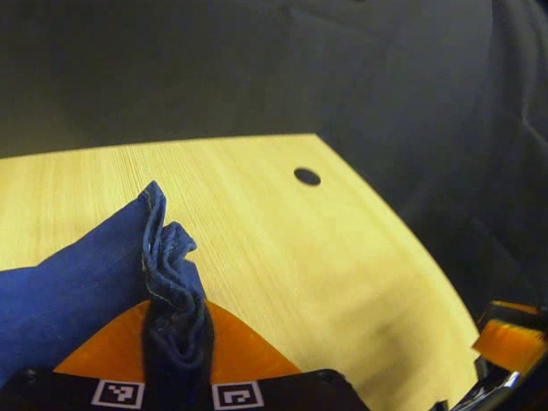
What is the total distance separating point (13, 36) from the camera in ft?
0.531

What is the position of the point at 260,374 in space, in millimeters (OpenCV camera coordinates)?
(1, 61, 78)

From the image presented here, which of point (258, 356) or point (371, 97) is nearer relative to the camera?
point (258, 356)

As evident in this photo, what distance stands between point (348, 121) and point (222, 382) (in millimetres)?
634

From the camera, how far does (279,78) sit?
43.8 centimetres

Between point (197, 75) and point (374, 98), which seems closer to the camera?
point (197, 75)

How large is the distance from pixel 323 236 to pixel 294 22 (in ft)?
1.159

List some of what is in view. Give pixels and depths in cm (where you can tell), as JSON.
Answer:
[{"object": "jeans", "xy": [27, 316]}, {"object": "table", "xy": [321, 262], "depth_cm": 34.7}]

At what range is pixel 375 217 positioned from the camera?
44.7 centimetres

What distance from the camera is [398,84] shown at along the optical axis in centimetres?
57.9

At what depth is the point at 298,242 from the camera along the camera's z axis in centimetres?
36.2

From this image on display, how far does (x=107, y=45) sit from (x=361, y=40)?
441mm

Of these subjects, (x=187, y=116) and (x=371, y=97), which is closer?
(x=187, y=116)

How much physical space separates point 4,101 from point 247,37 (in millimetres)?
359

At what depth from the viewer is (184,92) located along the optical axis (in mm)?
373

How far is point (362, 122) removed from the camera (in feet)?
2.066

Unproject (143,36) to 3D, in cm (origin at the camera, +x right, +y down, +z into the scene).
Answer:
(-14.1, -23.8, 26.4)

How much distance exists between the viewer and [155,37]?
0.901ft
